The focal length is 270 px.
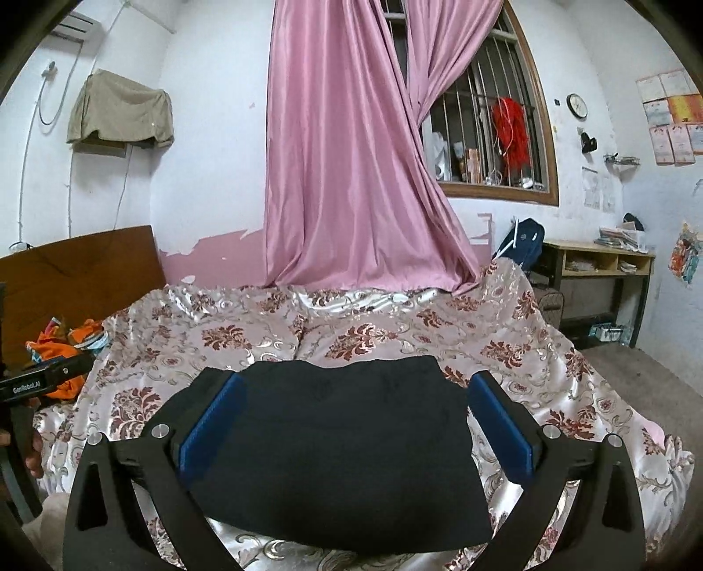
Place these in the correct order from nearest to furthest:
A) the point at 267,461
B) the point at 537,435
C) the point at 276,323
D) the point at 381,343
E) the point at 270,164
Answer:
the point at 537,435, the point at 267,461, the point at 381,343, the point at 276,323, the point at 270,164

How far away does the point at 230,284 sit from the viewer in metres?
1.52

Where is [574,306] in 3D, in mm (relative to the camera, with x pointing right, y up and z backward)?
(1530, -67, -1428)

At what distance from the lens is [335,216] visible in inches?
52.28

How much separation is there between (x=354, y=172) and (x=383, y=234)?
36.0 centimetres

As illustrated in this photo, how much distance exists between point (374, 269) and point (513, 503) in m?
1.20

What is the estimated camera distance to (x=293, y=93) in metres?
1.10

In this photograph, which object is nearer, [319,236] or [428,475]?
[428,475]

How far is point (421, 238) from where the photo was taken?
127.0cm

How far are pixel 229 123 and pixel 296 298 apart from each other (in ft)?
3.85

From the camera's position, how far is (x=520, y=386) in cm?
53.0

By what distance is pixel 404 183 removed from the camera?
1225mm

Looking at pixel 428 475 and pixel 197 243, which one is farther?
pixel 197 243

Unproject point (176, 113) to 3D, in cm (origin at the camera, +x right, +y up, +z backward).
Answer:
(-122.2, 125.9, -122.6)

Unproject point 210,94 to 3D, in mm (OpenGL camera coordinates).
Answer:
(-932, 1310, -1195)

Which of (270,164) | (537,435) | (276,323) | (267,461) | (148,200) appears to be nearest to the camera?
(537,435)

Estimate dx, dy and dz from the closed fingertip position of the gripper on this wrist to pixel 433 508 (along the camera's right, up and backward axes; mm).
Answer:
(75, -168, -66)

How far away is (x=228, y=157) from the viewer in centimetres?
131.5

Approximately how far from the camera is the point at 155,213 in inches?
55.82

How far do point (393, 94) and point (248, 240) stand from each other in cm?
110.8

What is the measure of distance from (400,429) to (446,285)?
1.03 m

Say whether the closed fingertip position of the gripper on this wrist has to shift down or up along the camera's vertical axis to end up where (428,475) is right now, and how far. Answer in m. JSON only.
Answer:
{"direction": "down", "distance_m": 0.146}

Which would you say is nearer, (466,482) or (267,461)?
(466,482)

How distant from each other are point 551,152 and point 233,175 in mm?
1957

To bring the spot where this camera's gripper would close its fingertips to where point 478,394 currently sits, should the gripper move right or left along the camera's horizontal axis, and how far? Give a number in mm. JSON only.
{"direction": "right", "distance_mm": 48}

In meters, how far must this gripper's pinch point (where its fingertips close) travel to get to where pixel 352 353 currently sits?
0.50

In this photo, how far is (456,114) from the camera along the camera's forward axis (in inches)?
48.86
